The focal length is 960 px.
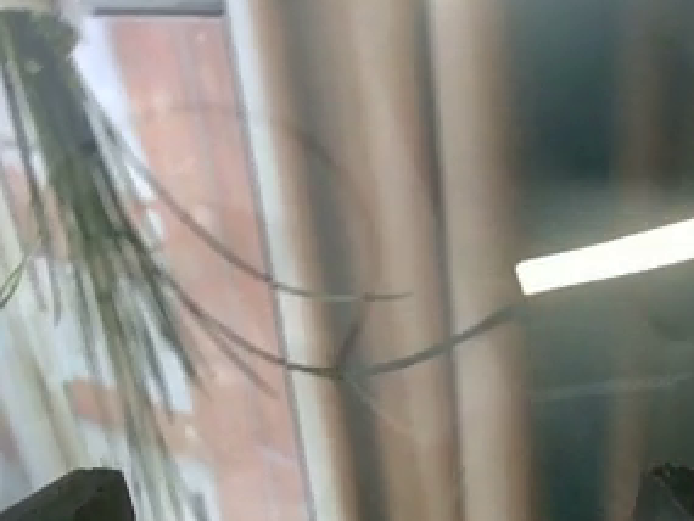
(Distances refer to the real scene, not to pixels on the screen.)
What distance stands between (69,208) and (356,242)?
0.100 metres

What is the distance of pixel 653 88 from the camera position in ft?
0.514

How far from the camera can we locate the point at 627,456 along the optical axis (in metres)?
0.186

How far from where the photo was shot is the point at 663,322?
0.170m

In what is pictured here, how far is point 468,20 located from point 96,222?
0.432 feet

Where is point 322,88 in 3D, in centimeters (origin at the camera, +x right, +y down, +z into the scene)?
(-0.5, -3.4, 20.0)

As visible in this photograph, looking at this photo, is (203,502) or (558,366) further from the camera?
(203,502)

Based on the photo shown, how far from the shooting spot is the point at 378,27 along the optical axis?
0.186 metres

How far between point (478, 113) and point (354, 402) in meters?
0.082

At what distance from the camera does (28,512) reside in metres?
0.123

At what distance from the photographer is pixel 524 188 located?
17.9cm

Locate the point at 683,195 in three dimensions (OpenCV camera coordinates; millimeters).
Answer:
(57, -11, 160)

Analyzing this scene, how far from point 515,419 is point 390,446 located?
0.125 feet

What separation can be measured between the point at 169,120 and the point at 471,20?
86 millimetres

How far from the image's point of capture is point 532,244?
0.182 m

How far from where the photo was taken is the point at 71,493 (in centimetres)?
13.0

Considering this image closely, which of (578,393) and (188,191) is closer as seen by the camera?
(578,393)

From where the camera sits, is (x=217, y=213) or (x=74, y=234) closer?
(x=217, y=213)

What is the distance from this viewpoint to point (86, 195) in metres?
0.264

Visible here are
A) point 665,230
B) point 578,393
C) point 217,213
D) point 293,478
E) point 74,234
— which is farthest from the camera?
point 74,234

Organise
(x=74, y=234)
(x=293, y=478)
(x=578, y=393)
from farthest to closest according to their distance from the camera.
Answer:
(x=74, y=234) → (x=293, y=478) → (x=578, y=393)

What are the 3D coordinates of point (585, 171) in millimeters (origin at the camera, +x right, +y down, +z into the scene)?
(42, -16, 169)
